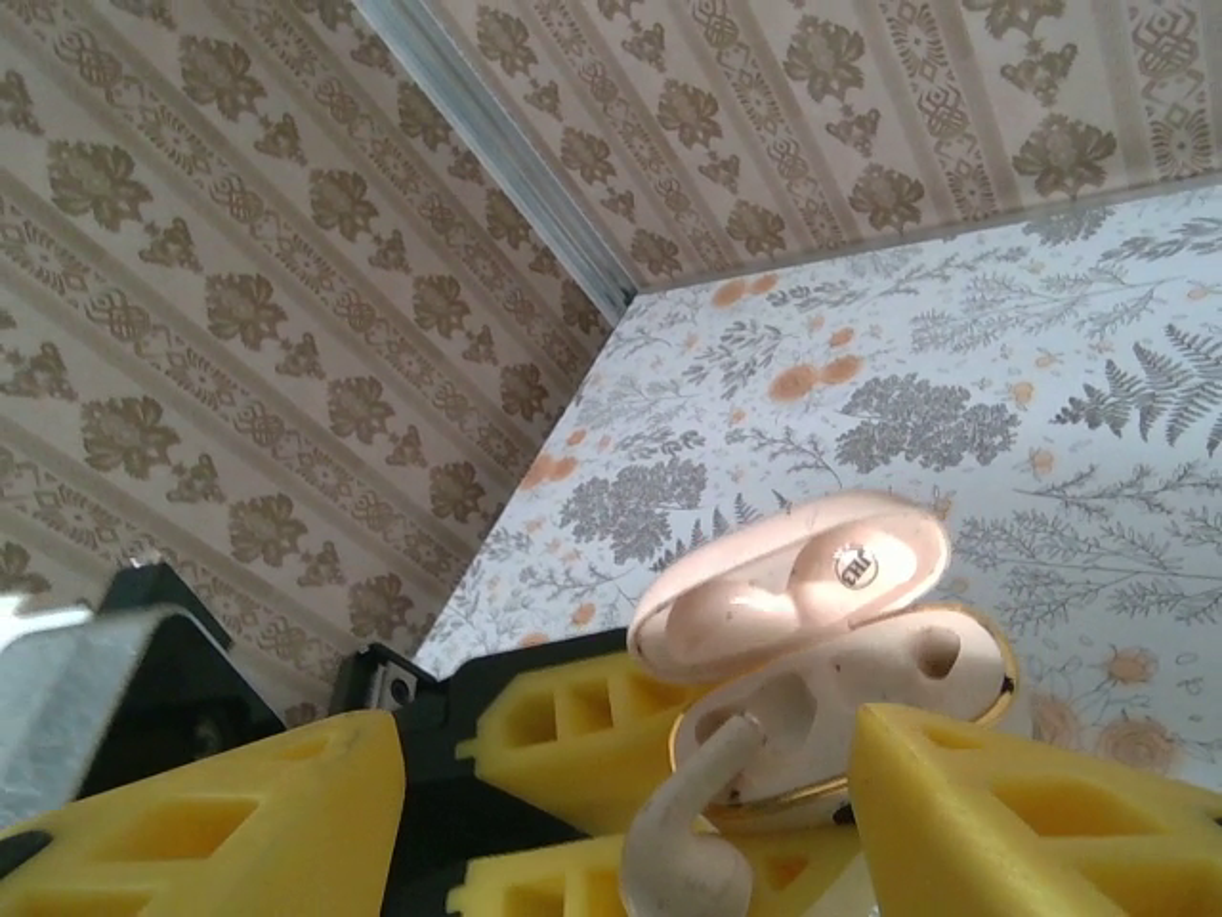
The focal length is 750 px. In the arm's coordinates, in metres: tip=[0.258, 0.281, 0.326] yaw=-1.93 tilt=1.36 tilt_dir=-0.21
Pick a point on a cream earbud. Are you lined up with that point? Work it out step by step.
Cream earbud: pixel (676, 874)
Spot straight below the gripper: (708, 802)
Offset right in the picture ≈ -0.005 m
Offset up in the picture ≈ -0.009 m
Picture right, in the arm's axes = (cos(yaw), sin(yaw)) = (cos(-1.93), sin(-1.93)) = (-0.352, -0.936)
Picture up, in the arm's axes = (-sin(yaw), cos(yaw)) = (0.936, -0.352)
Move = offset right × picture right + offset up × picture up = -0.005 × (-0.352, -0.936) + (-0.009) × (0.936, -0.352) = (-0.007, 0.008) m
New position = tip + move = (0.258, 0.281) + (-0.007, 0.008) = (0.251, 0.289) m
Distance to move = √((-0.007)² + 0.008²) = 0.011 m
Lined up (within 0.02 m)? 0.011 < 0.02, so yes
